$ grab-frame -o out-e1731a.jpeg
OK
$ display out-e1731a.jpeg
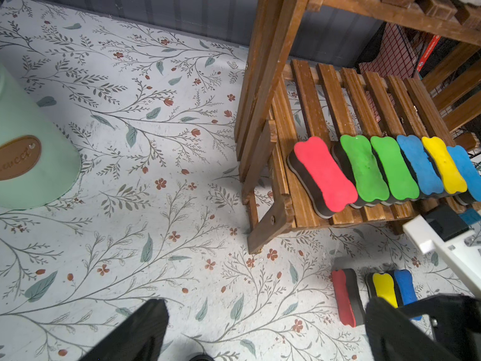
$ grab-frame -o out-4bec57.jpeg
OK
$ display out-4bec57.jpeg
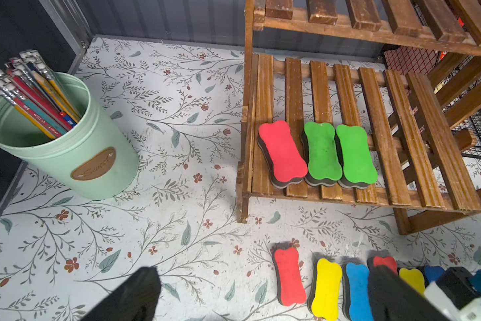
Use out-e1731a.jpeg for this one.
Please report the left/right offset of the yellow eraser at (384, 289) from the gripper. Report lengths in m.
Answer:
right 0.190m
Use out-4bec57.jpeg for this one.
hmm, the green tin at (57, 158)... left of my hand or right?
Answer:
left
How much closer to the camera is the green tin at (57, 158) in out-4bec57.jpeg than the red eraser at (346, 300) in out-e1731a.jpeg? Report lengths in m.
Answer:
0.040m
